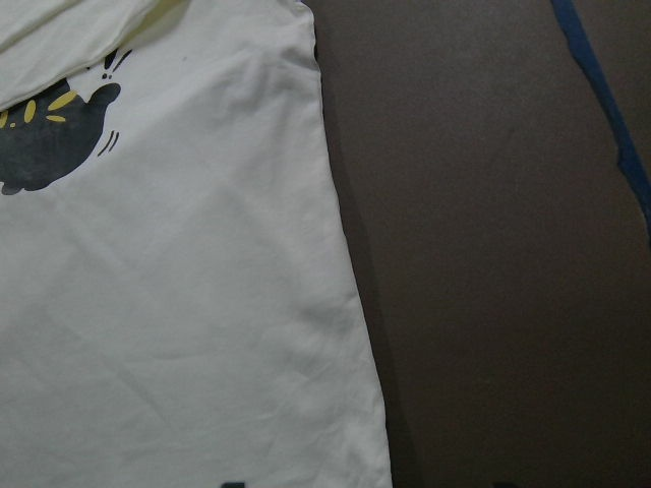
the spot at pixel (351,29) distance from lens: 29.0 cm.
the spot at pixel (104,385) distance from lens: 28.2 cm.
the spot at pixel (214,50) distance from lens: 32.1 cm.
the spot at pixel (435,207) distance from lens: 24.4 cm.
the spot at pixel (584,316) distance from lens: 20.8 cm.
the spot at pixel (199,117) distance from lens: 30.7 cm.
